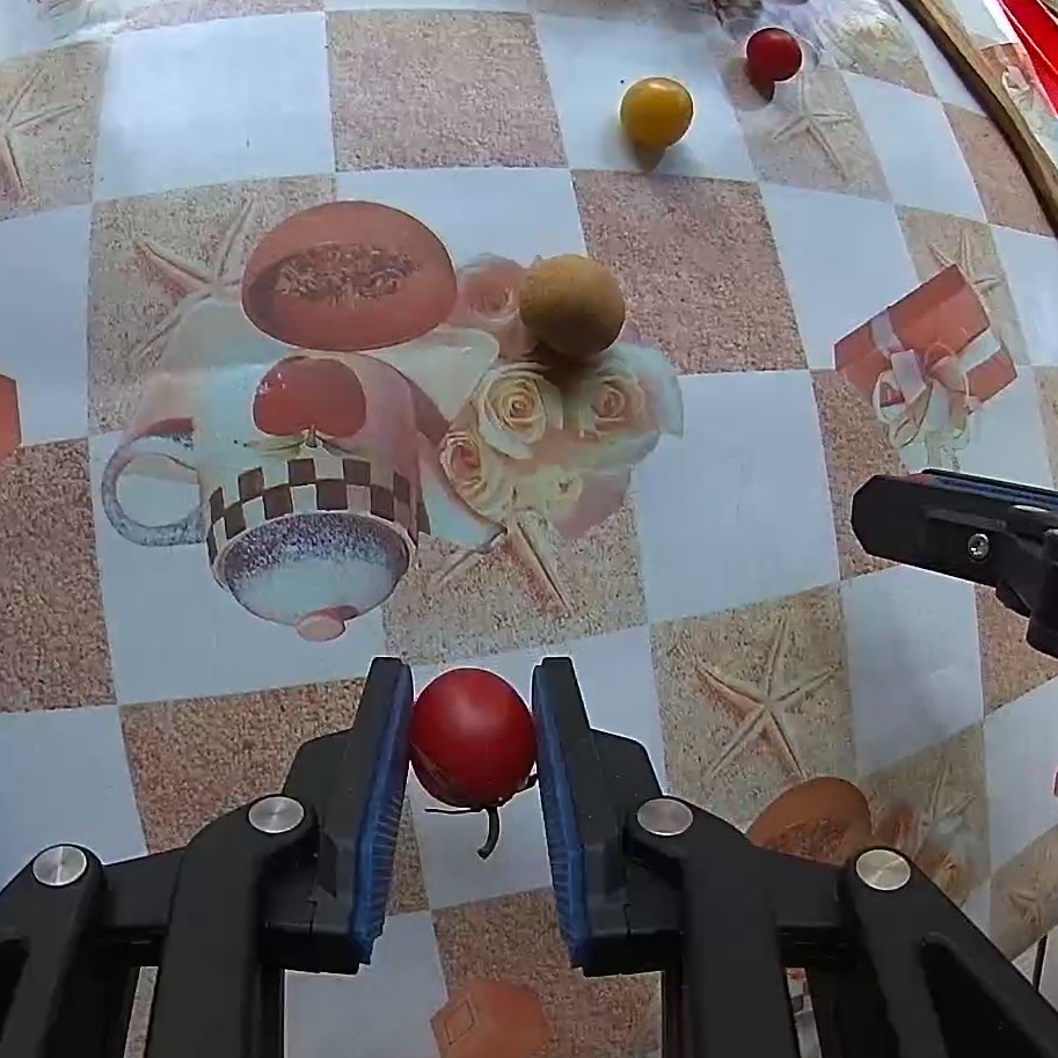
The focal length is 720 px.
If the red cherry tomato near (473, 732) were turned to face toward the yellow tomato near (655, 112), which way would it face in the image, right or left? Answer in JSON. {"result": "right"}
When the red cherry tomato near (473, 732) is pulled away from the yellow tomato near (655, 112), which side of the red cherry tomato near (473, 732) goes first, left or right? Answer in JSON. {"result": "left"}
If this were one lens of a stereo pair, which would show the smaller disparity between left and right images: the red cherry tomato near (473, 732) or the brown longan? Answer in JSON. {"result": "the brown longan"}
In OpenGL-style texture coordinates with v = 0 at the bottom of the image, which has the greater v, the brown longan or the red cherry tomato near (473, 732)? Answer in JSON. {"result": "the brown longan"}
